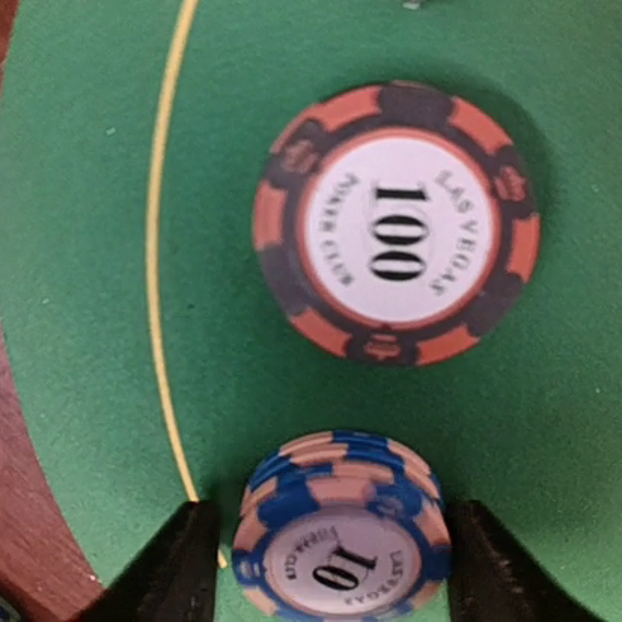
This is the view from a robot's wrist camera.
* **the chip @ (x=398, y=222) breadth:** 3.9 cm
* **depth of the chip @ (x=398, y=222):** 6.8 cm
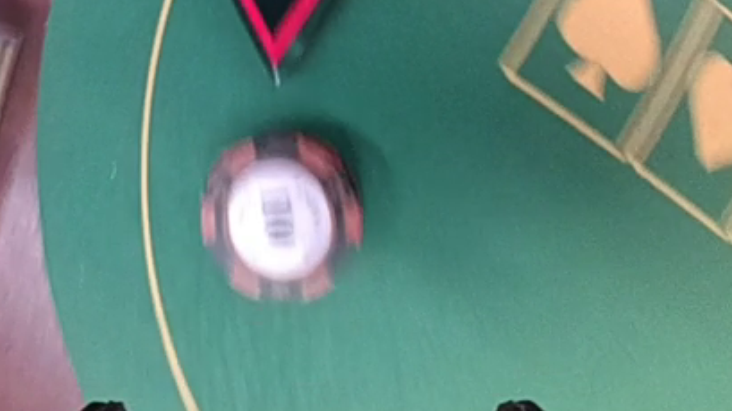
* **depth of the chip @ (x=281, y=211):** 14.7 cm
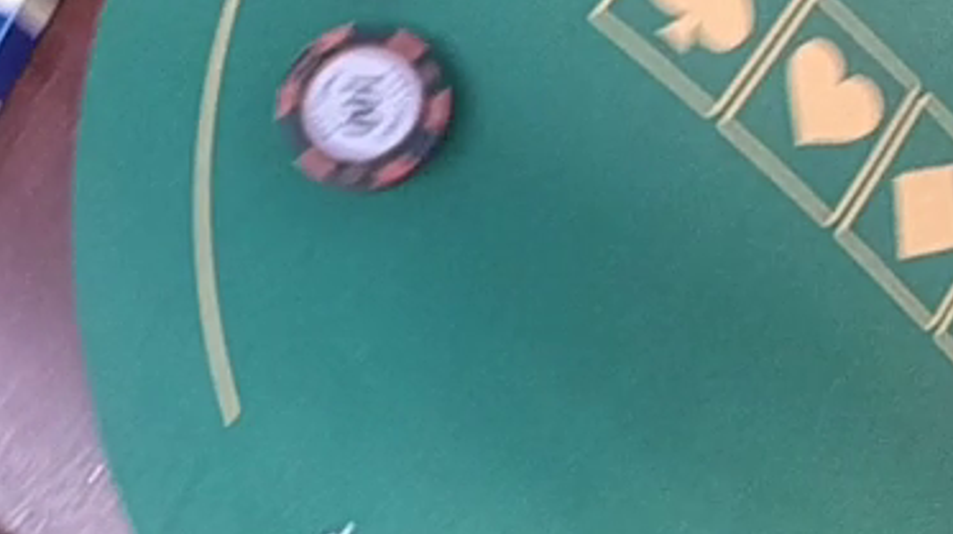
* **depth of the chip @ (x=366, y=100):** 20.3 cm
